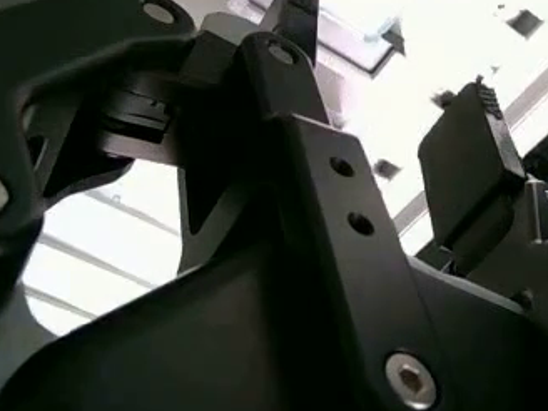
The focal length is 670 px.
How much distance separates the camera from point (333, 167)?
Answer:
about 94 mm
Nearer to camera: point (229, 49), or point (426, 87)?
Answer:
point (229, 49)
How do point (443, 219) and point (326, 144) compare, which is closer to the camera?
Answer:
point (326, 144)
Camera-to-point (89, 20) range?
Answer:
about 101 mm
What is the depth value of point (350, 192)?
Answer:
about 89 mm
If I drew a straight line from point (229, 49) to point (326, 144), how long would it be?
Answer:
about 36 mm
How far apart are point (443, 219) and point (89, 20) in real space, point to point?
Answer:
about 84 mm
